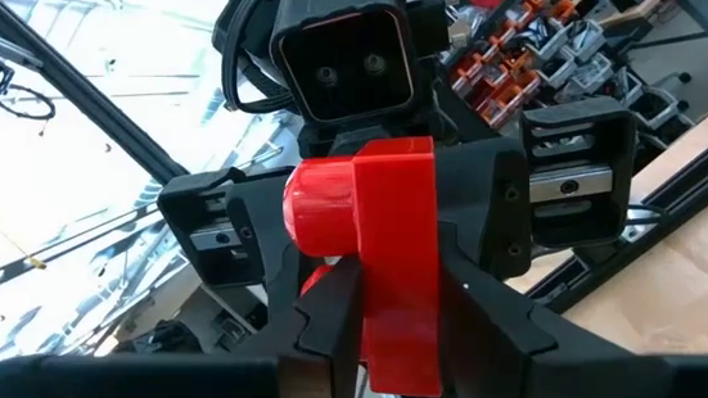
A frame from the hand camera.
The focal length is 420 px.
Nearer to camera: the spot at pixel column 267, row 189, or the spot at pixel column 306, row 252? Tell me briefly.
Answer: the spot at pixel column 306, row 252
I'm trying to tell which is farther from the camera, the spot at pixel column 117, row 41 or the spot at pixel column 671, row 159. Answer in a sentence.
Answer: It would be the spot at pixel column 117, row 41.
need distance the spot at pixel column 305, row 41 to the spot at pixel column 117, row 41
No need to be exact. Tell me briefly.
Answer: roughly 3.80 metres
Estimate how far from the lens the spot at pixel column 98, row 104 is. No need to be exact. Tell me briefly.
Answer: 0.59 metres, roughly.
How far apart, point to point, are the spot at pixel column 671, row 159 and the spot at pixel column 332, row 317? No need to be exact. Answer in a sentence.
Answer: I get 0.63 metres.
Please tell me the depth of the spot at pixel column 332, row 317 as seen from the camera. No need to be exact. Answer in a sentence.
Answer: It's 0.07 metres away.
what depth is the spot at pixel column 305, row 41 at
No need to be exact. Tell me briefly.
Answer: Close to 0.15 metres.
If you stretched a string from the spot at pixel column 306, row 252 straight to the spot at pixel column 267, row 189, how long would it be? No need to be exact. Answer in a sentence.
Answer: The distance is about 0.06 metres.
